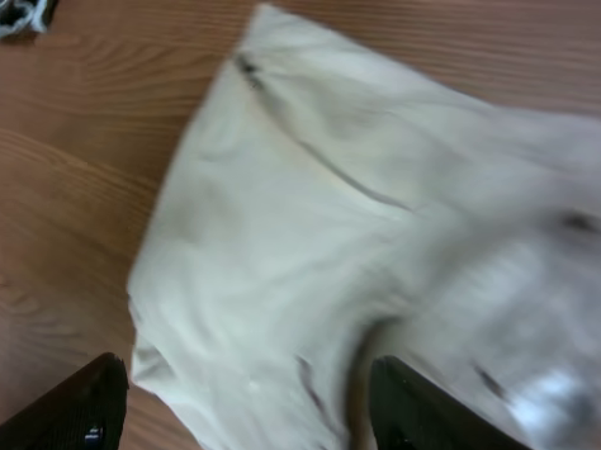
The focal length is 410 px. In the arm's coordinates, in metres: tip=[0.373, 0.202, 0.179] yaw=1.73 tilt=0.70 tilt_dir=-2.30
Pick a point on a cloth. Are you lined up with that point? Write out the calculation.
Cloth: at (374, 198)
Going straight down, the gripper lands at: (368, 316)
Offset right in the picture ≈ 0.008 m
Offset up in the picture ≈ 0.058 m
Picture right, in the arm's axes = (cos(yaw), sin(yaw)) = (cos(1.73), sin(1.73)) = (-0.159, 0.987)
Picture up, in the arm's axes = (-sin(yaw), cos(yaw)) = (-0.987, -0.159)
Move = offset right × picture right + offset up × picture up = 0.008 × (-0.159, 0.987) + 0.058 × (-0.987, -0.159) = (-0.059, -0.001) m
New position = tip + move = (0.373, 0.202) + (-0.059, -0.001) = (0.314, 0.201) m
Length of the move = √((-0.059)² + (-0.001)²) = 0.059 m
Lined up (within 0.02 m)? 0.059 ≥ 0.02, so no
